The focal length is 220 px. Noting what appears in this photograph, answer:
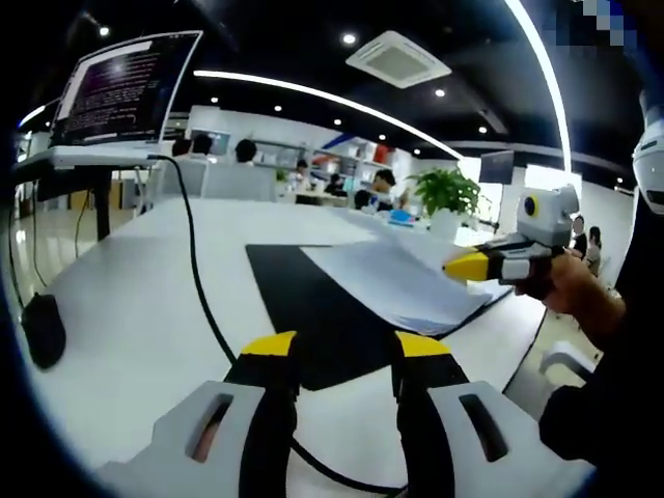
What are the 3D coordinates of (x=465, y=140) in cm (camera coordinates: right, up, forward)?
(319.5, 265.1, 458.4)

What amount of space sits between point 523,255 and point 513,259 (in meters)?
0.02

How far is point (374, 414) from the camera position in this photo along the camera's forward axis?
0.343 ft

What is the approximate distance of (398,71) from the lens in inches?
80.40

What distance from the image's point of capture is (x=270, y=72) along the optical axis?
2.79 meters

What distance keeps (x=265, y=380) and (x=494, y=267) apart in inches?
8.91

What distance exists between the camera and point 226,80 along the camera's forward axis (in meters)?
2.93

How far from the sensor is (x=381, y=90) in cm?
330.8

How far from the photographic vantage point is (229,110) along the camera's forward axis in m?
3.92

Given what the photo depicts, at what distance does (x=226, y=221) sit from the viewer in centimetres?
53.9

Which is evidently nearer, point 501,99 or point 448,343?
point 448,343

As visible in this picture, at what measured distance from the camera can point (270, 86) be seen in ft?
11.37

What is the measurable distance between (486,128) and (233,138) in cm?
562.9

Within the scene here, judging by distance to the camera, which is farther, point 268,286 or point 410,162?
point 410,162

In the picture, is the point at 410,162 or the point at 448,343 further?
the point at 410,162

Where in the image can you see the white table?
(125,280)

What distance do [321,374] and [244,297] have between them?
124 millimetres

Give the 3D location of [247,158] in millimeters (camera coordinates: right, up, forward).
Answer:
(-955, 860, 1965)
